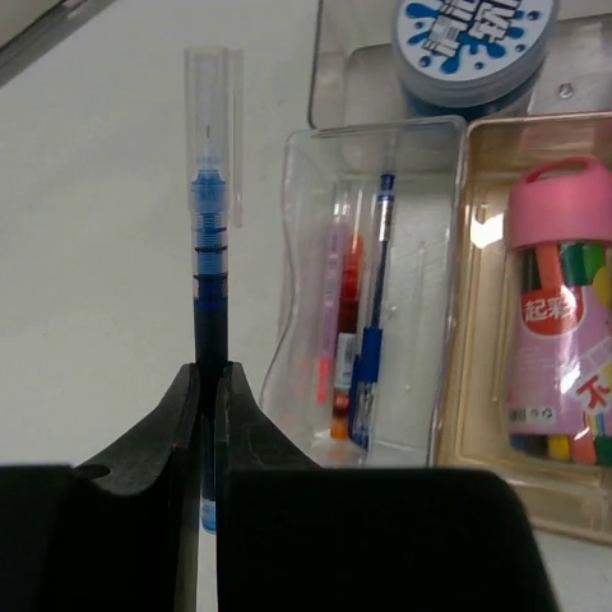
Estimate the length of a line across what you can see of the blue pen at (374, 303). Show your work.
Actual size ≈ 14.7 cm
Opposite edges: (357, 443), (391, 173)
Apparent size = √((391 − 357)² + (443 − 173)²) = 272 px
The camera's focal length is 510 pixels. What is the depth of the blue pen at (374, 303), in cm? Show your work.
Depth = focal length × actual size ÷ apparent size = 510 × 14.7 ÷ 272 = 27.6 cm
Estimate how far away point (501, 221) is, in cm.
25.6
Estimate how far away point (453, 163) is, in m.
0.247
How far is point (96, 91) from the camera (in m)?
0.379
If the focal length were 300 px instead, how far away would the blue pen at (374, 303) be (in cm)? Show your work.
Depth = focal length × actual size ÷ apparent size = 300 × 14.7 ÷ 272 = 16.2 cm
